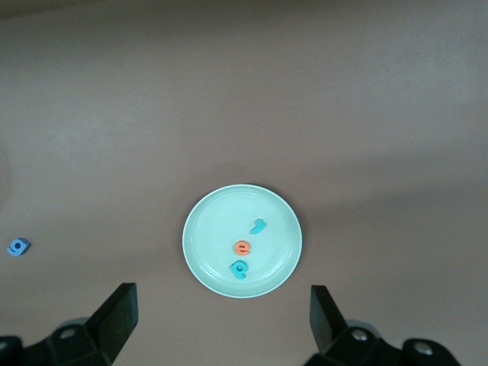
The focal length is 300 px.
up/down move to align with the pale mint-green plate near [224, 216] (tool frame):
0.035 meters down
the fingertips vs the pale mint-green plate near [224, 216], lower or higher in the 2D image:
lower
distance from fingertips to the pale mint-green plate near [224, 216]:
0.339 meters
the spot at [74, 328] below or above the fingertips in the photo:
below
